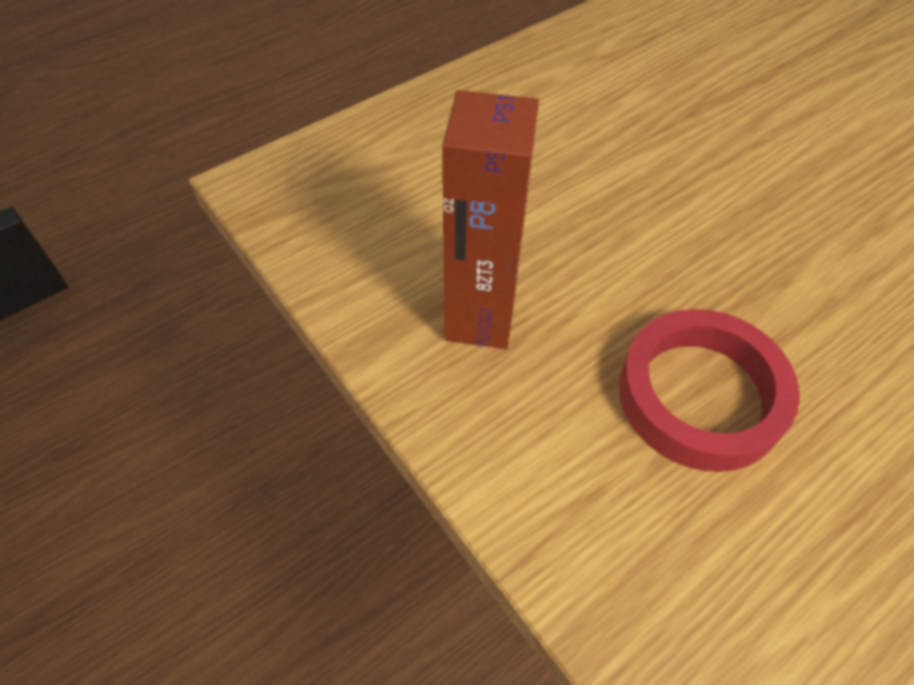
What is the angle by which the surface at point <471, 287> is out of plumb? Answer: Roughly 0 degrees.
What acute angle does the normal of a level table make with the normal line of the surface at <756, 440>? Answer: Roughly 0 degrees.
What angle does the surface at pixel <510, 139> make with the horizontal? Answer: Roughly 0 degrees.
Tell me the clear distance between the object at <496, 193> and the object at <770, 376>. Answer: Roughly 75 millimeters.
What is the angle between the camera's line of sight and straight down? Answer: Roughly 34 degrees.
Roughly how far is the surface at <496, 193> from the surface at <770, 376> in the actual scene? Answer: Roughly 214 millimeters.
